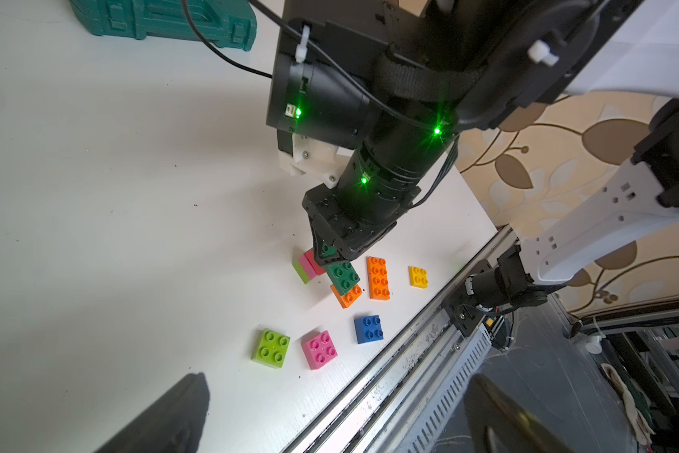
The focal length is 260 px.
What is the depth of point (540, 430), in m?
0.067
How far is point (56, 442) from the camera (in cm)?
20.6
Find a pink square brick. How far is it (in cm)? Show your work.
Position in the image: (320, 351)
Edge pixels: (306, 356), (333, 345)
Size in the image = sqrt((333 - 306)**2 + (356 - 345)**2) = 29 px
Physical size ~ 3.5 cm
Distance from the camera = focal length * physical size / size in the image = 260 * 3.5 / 29 = 31.4 cm
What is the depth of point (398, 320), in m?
0.414
